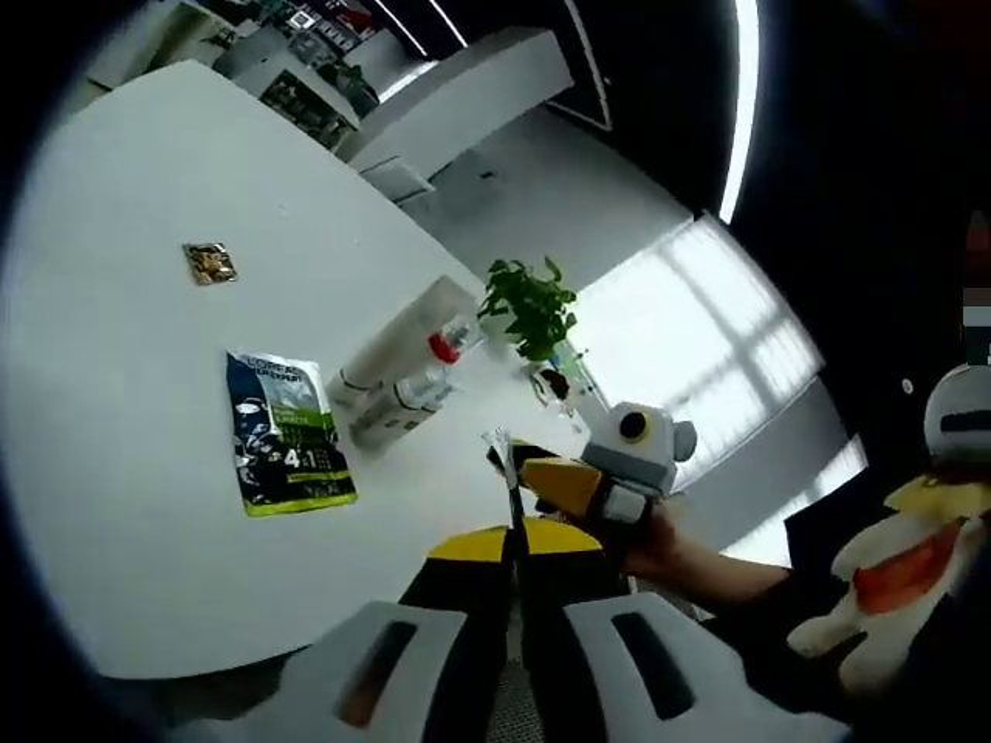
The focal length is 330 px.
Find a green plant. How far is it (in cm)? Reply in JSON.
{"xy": [538, 302], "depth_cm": 106.4}
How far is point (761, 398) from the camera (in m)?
1.968
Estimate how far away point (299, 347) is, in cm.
32.4
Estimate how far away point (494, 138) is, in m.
3.210
